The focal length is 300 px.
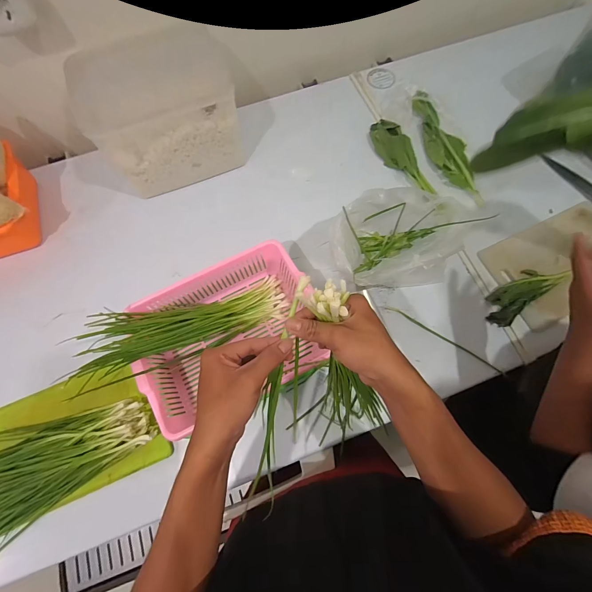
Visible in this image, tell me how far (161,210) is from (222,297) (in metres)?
0.280

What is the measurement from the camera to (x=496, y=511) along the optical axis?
0.287 m

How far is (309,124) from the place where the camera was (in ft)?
2.539

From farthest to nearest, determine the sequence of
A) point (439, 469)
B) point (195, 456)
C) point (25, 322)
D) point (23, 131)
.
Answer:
point (23, 131), point (25, 322), point (439, 469), point (195, 456)

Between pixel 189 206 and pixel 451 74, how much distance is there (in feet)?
2.394

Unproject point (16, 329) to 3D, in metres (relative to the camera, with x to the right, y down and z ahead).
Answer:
(-0.584, 0.069, 0.625)

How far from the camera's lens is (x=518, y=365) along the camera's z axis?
0.579 metres

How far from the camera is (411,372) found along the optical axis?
0.980 ft

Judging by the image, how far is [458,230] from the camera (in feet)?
1.745

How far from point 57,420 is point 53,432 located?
3.6 cm

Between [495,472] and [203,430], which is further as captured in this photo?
[495,472]

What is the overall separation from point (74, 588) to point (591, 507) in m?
1.832

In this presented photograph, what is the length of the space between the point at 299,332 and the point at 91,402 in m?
0.484

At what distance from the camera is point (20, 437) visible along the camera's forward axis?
53.6 centimetres

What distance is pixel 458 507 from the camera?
30.5 cm

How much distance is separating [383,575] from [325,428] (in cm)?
24.6

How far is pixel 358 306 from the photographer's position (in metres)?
0.324

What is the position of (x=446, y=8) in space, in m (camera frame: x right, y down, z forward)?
(0.412, -0.788, 0.820)

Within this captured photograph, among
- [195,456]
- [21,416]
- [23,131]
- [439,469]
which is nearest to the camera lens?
[195,456]

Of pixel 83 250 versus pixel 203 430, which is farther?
pixel 83 250

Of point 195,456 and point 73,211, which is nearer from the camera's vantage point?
point 195,456

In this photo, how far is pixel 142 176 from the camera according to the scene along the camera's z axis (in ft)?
2.126

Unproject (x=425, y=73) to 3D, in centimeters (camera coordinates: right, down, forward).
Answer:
(34.1, -58.5, 78.9)
